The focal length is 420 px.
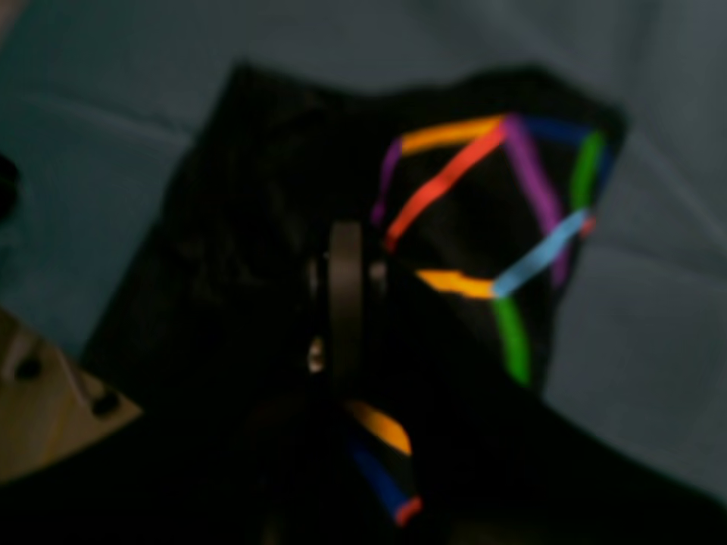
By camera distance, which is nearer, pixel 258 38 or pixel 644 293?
pixel 644 293

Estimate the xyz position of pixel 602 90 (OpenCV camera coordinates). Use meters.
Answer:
(0.111, -0.085, 0.195)

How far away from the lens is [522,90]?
209mm

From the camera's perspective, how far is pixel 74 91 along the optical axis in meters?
0.375

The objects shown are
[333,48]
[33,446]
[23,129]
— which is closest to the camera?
[333,48]

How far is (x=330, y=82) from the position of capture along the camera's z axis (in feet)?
0.851

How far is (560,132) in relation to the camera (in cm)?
19.5

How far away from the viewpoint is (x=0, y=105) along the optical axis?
426mm

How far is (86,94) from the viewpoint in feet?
1.200

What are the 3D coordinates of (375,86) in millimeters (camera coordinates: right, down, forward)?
(7, -109, 244)

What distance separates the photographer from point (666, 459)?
15.4 centimetres

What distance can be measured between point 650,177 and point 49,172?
0.439 meters

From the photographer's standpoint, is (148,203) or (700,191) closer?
(700,191)

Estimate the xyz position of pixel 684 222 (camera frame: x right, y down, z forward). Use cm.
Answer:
(13.0, -2.0, 17.0)

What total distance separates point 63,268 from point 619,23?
0.392m

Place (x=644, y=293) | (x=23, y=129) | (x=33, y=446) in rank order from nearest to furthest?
(x=644, y=293) < (x=23, y=129) < (x=33, y=446)

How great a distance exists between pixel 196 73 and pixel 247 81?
8.1 centimetres

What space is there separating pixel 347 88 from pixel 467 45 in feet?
0.237

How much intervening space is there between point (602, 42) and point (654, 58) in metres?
0.024

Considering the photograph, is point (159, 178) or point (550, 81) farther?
point (159, 178)

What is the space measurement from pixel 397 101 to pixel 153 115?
0.205m

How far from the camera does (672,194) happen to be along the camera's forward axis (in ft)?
0.571

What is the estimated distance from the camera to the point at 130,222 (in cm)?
29.9
